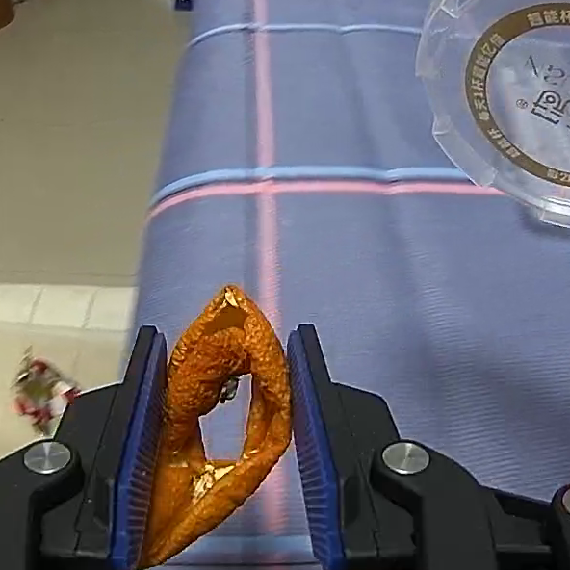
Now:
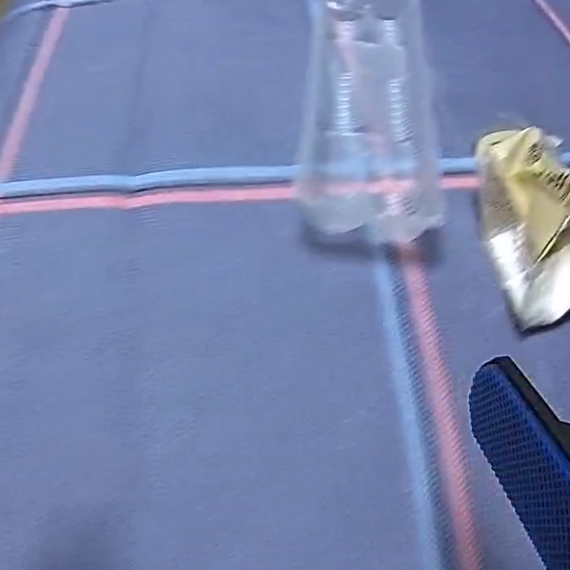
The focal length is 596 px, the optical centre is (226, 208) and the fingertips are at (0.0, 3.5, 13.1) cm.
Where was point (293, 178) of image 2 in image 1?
[505, 180]
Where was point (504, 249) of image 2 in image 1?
out of view
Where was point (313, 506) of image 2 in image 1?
out of view
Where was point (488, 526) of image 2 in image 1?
out of view
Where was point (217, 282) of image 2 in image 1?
[472, 250]
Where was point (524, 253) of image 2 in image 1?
out of view
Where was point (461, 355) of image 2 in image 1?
out of view
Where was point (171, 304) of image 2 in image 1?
[444, 265]
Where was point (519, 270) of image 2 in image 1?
out of view
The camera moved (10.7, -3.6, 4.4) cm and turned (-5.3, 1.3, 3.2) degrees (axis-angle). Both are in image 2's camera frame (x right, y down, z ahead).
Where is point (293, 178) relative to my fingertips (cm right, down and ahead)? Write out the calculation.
In image 1: (505, 180)
Lens distortion: too large to triangulate
Estimated depth: about 23.8 cm
Right of the camera = (x - centre x) * depth / focal length = (293 - 226) * 23.8 / 596 = 2.7 cm
Down from the camera = (y - centre y) * depth / focal length = (178 - 208) * 23.8 / 596 = -1.2 cm
From the fingertips = (right, down, depth) - fingertips = (2.7, -1.2, 23.8) - (0.0, 3.5, 13.1) = (2.7, -4.7, 10.7) cm
Between the fingers? no
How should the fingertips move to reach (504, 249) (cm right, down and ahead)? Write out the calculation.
In image 1: out of view, so can't triangulate
Estimated depth: about 20.2 cm
Right of the camera: about 10.2 cm
Down from the camera: about 1.5 cm
From the fingertips = (right, down, depth) - fingertips = (10.2, 1.5, 20.2) - (0.0, 3.5, 13.1) = (10.2, -2.0, 7.1) cm
Between the fingers? no
